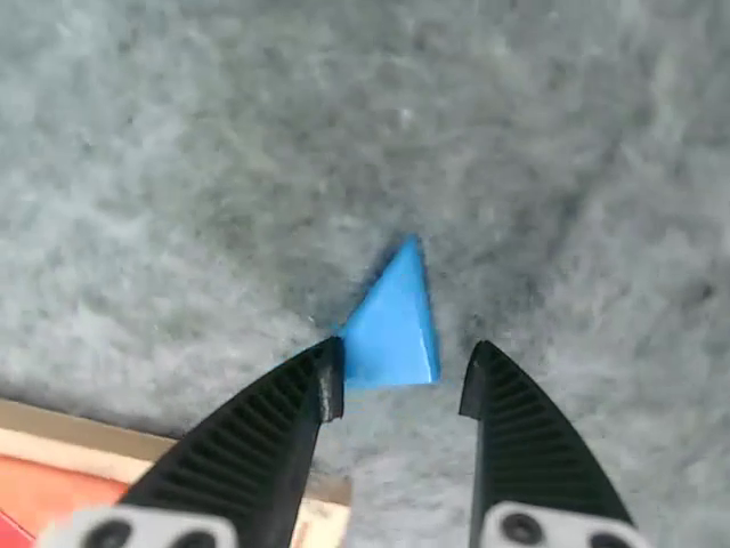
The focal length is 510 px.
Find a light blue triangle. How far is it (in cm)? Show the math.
Location: (395, 325)
Endpoints: (348, 318), (429, 308)
Span in the image = sqrt((429 - 348)^2 + (318 - 308)^2) = 82 px
Real span ≈ 1.9 cm
Depth = focal length * real span / span in the image = 510 * 1.9 / 82 = 11.8 cm
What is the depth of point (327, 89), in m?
0.101
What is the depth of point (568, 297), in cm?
11.8
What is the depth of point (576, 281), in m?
0.116
